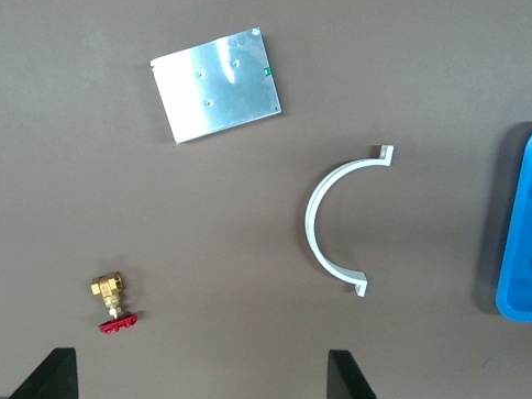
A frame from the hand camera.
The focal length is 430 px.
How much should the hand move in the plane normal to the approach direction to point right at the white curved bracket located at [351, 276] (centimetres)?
Right: 17.0 centimetres, down: 5.6 centimetres
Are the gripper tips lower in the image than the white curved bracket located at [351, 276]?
Yes
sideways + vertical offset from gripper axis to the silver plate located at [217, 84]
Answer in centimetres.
Left: 0.4 centimetres, up: 18.1 centimetres
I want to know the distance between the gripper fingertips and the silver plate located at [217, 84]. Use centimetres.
Approx. 38.9 centimetres
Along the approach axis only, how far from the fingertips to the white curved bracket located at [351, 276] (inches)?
Approx. 15.4 inches
